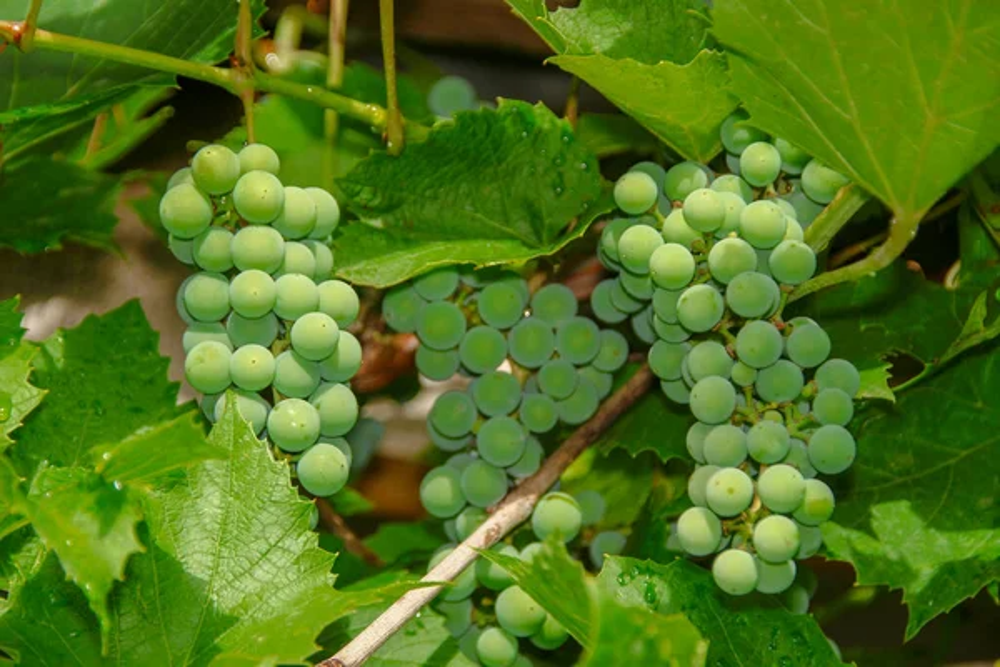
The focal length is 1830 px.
The camera's distance to the dark green grape bunch seen at (267, 307) comes out to 52 cm.
In this photo, of the large green leaf seen at (469, 197) and the grapevine leaf seen at (85, 529), the one closer to the camera is the grapevine leaf.
Point (190, 567) sits 51 cm from the camera.
The dark green grape bunch seen at (267, 307) and the grapevine leaf seen at (85, 529) are 9 cm apart.
Taking depth into account, point (562, 160) and the large green leaf seen at (469, 197) are 3 cm apart.
The range from the camera to point (635, 244) is 53 cm.
Point (562, 160) lies at roughly 56 cm from the camera.
Measured in 3D, the distance from point (749, 212) to point (190, 567) is 19 cm.
